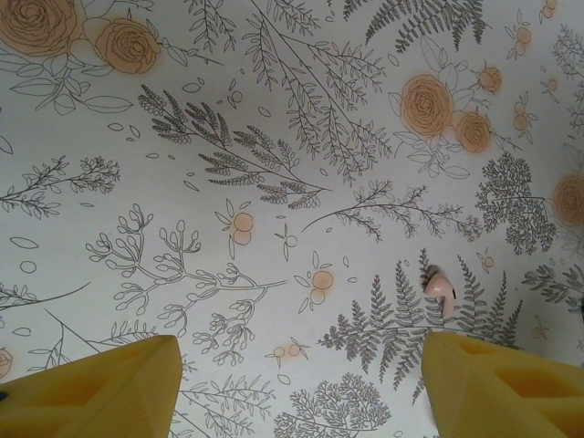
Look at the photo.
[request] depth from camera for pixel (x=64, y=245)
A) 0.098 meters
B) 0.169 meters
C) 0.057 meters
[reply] B) 0.169 meters
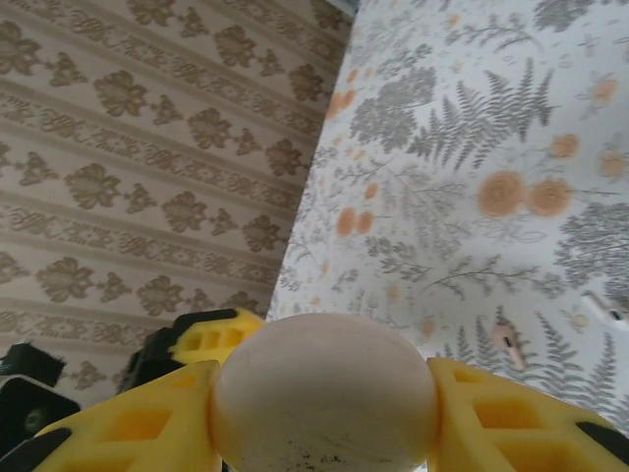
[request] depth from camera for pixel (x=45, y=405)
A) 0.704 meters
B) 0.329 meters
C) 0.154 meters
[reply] C) 0.154 meters
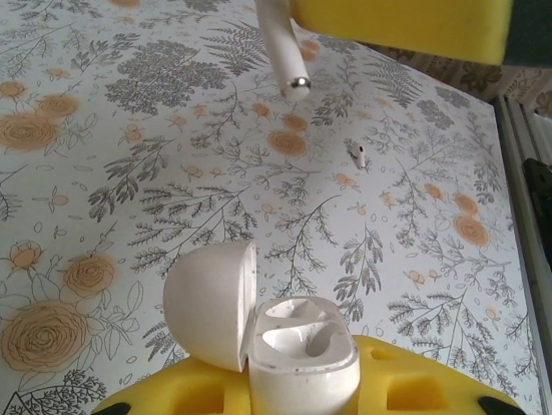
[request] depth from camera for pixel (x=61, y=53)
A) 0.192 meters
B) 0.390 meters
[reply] B) 0.390 meters
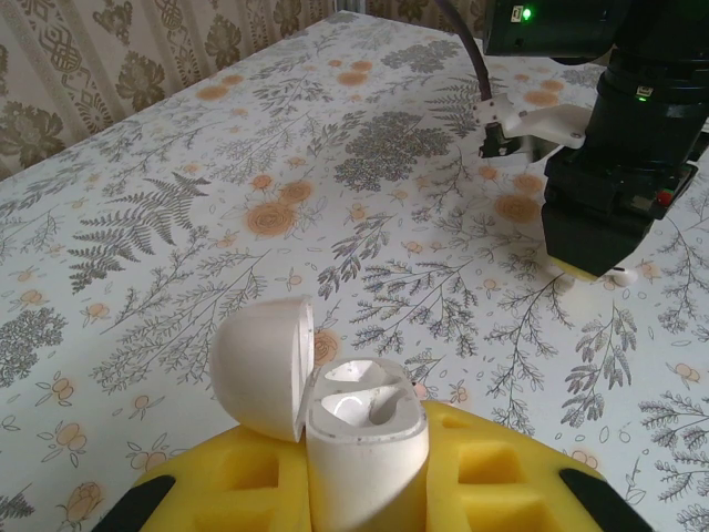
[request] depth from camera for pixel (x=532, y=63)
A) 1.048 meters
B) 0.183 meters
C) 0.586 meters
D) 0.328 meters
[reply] C) 0.586 meters
